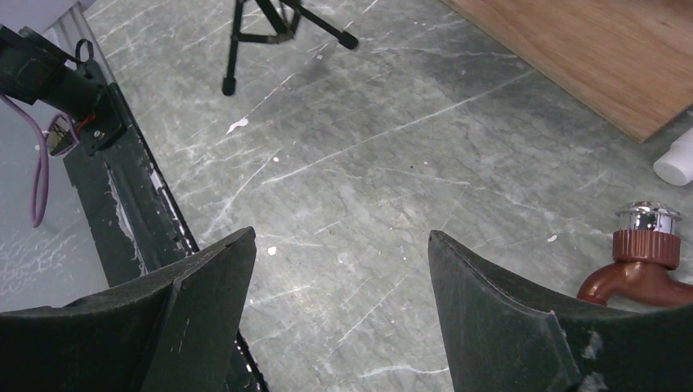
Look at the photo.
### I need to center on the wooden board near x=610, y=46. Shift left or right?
Right

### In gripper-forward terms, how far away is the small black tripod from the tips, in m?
~0.340 meters

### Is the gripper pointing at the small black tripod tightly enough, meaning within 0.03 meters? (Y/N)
N

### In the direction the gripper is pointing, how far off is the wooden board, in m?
~0.225 meters

